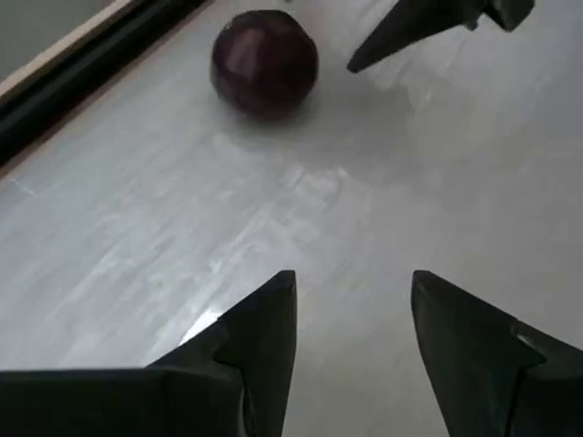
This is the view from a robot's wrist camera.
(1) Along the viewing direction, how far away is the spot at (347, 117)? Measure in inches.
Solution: Looks like 11.0 in.
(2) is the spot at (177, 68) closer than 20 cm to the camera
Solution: no
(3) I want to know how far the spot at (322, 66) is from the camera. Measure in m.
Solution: About 0.294 m.
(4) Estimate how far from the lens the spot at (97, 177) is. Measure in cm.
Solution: Somewhere near 24.8 cm.
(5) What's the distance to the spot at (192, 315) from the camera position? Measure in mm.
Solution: The camera is 225 mm from the spot at (192, 315).
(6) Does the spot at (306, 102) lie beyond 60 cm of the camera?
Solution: no
